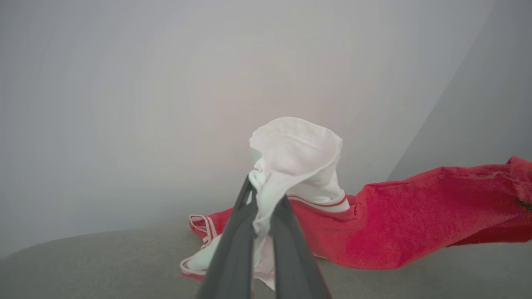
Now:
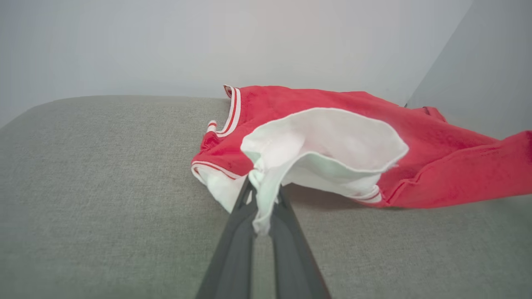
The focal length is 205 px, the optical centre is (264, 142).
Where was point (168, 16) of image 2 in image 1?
[139, 130]
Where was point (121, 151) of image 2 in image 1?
out of view
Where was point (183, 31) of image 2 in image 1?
[156, 142]
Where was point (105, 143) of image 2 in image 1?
out of view
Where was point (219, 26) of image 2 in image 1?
[194, 135]
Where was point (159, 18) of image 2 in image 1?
[128, 133]
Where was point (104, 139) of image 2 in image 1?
out of view
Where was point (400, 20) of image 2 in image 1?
[382, 114]
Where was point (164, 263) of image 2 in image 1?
out of view
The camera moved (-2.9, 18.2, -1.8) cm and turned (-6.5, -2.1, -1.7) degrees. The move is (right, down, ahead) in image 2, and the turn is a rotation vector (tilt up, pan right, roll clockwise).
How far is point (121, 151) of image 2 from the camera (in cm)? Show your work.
Match in image 1: out of view, so can't triangulate
Estimated depth ≈ 22.9 cm
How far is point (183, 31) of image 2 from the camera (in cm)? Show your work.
Match in image 1: (156, 142)
Lens distortion: small
Without the rotation = (156, 142) rotated by (6.5, 2.1, 1.7) degrees = (165, 116)
Parallax in y = 116 − 31 = 85 px
Pixels from centre = 116 − 142 = -26 px
Depth = (focal length × move down − pixels from centre × move ahead) ÷ parallax = (205 × 18.2 − (-26) × (-1.8)) ÷ 85 = (3731 − 46.8) ÷ 85 = 3684.2 ÷ 85 = 43.3 cm
